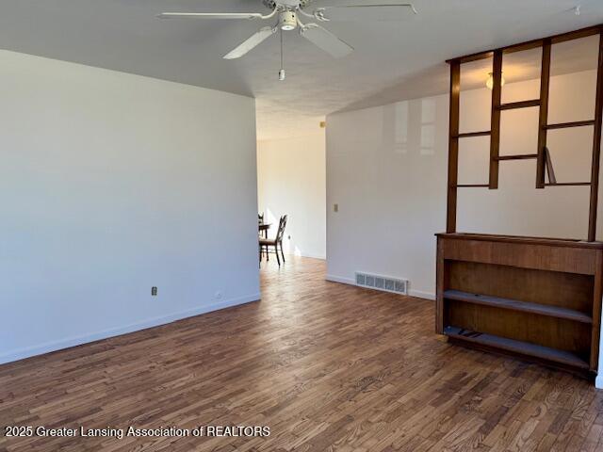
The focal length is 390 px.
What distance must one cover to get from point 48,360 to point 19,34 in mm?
2602

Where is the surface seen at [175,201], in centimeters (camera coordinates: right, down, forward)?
(-139, -28, 436)

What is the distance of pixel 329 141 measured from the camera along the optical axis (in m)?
6.19

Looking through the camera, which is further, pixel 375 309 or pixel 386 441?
pixel 375 309

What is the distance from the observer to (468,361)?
10.8 feet

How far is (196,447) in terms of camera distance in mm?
2191

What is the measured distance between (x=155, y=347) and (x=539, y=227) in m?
4.07

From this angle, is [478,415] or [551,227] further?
[551,227]

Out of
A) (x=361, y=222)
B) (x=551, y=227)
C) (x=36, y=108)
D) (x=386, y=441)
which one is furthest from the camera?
(x=361, y=222)

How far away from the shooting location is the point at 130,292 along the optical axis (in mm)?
4051

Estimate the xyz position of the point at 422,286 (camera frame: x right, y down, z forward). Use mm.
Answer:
(1598, 802, 5195)

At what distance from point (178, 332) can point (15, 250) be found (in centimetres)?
162

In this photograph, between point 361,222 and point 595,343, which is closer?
point 595,343

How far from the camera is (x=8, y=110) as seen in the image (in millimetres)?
3268

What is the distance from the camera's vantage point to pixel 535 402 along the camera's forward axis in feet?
8.63

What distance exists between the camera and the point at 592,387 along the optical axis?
2.81 m

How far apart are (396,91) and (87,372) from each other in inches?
168

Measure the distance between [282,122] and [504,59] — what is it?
3.91 metres

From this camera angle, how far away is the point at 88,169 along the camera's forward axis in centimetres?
371

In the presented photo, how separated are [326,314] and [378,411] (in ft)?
6.80

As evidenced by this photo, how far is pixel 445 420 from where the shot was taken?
2.42 metres

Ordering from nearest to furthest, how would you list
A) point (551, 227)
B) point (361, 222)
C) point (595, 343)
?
point (595, 343)
point (551, 227)
point (361, 222)

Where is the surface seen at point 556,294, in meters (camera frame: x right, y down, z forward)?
(2.08, 0.56, 3.21)
